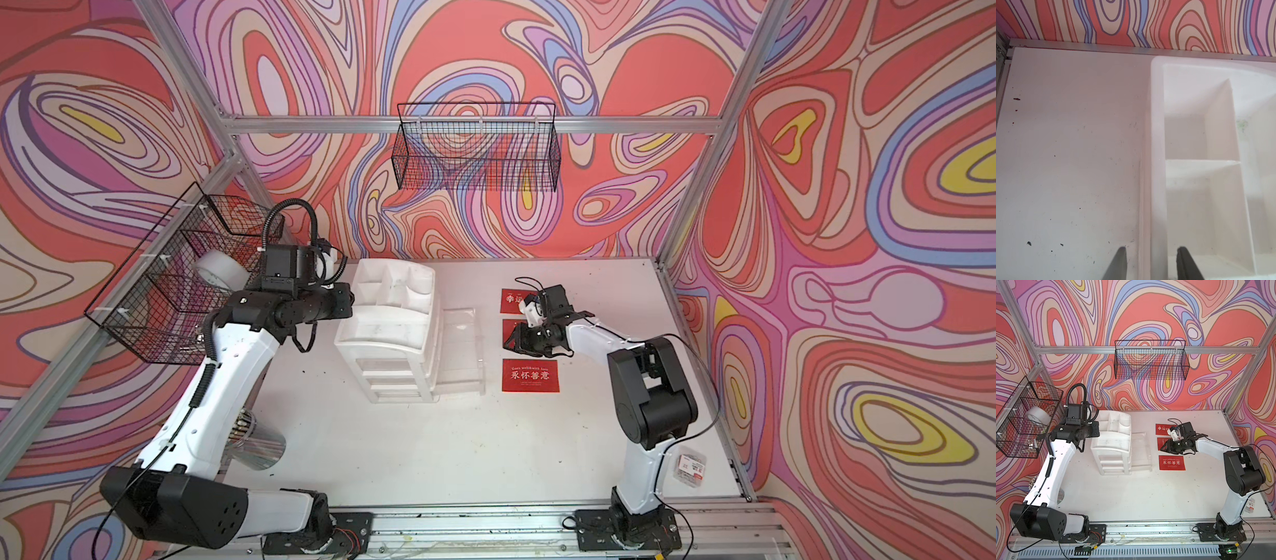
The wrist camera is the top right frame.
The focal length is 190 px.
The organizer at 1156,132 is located 6.6 centimeters from the end effector's fingertips.
